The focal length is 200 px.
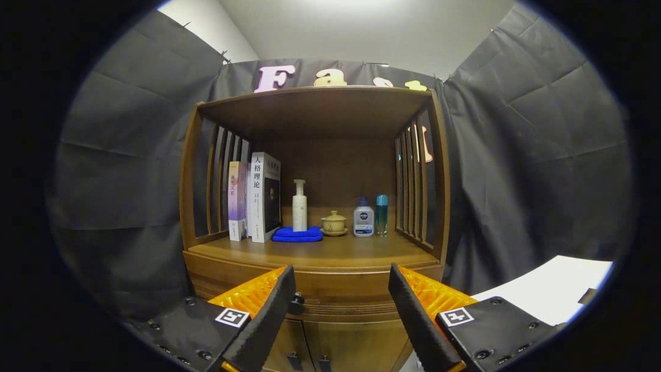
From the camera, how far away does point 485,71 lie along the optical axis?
2.569 ft

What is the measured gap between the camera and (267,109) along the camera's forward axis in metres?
0.438

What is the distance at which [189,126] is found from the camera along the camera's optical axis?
0.366 meters

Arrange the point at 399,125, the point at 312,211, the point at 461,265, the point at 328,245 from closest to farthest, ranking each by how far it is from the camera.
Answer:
1. the point at 328,245
2. the point at 399,125
3. the point at 312,211
4. the point at 461,265

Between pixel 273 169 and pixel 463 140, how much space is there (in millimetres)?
1132

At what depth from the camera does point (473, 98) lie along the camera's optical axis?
96.9cm

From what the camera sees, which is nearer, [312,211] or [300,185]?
[300,185]

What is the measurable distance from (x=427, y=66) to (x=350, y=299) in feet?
8.377

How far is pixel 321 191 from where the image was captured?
68.3 centimetres

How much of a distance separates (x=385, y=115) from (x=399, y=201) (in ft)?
1.066

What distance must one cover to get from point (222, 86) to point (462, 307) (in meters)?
1.601

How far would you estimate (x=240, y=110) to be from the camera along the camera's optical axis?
17.10 inches

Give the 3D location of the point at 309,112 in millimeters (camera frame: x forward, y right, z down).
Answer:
(468, -55, -213)

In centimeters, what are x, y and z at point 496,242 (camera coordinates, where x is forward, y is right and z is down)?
(65.9, 78.0, 30.6)

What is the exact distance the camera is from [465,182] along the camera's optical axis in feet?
2.972

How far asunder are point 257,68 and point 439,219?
1.650m

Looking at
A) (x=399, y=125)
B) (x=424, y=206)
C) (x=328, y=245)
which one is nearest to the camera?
(x=424, y=206)

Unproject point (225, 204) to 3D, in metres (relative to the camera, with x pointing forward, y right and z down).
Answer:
(0.520, -0.308, 0.058)

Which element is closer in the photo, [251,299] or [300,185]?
[251,299]

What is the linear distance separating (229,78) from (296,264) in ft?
4.957

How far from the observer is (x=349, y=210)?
0.668 meters

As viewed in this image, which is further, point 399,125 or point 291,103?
point 399,125

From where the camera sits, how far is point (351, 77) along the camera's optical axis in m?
1.349
